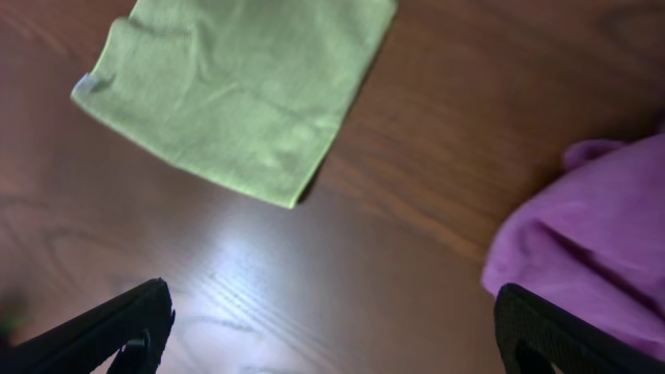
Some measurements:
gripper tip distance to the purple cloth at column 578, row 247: 28.4 centimeters.
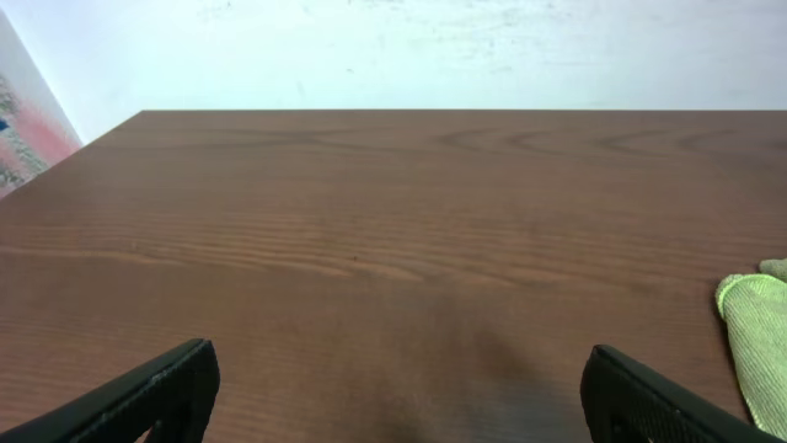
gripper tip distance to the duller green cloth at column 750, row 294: 30.4 centimeters.
